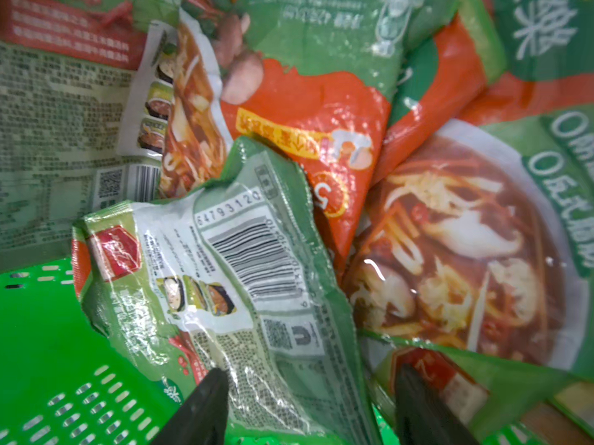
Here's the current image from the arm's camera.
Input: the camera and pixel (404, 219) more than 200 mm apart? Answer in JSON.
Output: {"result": false}
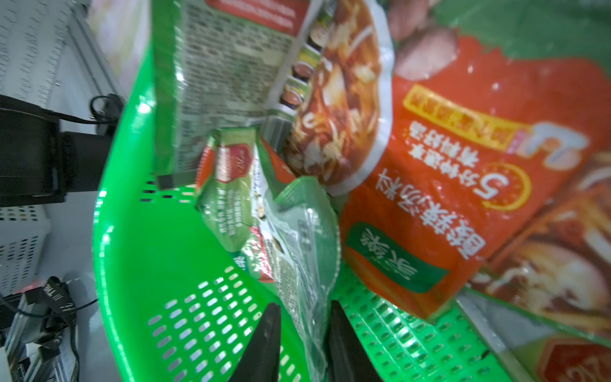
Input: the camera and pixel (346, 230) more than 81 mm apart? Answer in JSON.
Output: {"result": true}
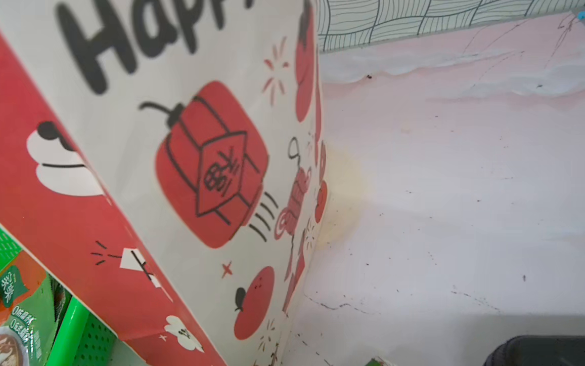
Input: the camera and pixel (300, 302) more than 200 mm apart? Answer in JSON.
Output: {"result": true}
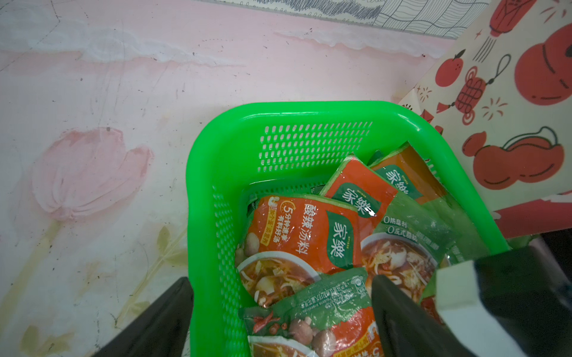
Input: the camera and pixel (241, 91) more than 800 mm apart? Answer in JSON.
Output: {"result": false}
